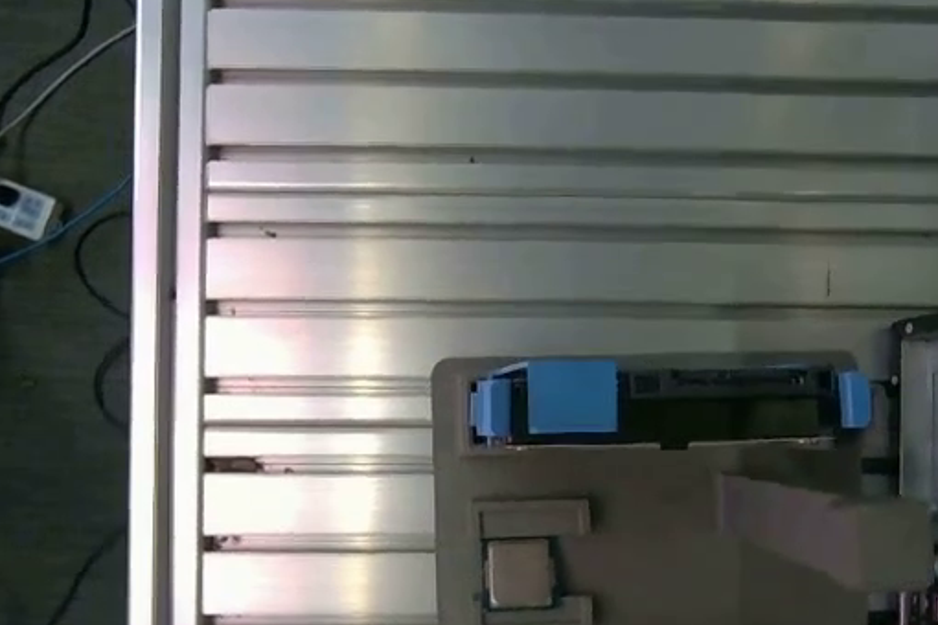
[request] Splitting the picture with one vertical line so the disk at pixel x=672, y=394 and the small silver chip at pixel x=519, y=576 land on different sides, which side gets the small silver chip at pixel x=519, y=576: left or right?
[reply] left
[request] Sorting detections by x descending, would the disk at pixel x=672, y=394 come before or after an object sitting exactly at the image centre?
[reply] before
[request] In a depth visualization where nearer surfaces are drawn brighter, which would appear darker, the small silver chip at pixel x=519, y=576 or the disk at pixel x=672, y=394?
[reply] the small silver chip
